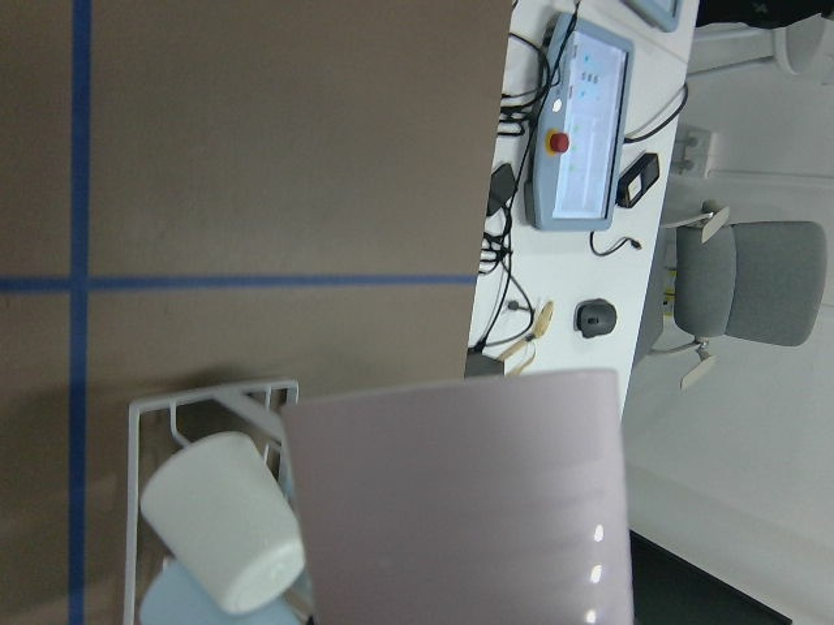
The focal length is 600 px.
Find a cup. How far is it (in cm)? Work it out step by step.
Position in the image: (215, 504)
Edge pixels: (178, 453), (284, 589)
Apparent size = √((284 − 178)² + (589 − 453)²) = 172 px
True size ≈ 9.9 cm
Depth = focal length × true size ÷ apparent size = 600 × 9.9 ÷ 172 = 34.5 cm
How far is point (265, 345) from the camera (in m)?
0.488
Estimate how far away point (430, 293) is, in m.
0.617
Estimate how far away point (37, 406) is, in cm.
37.8
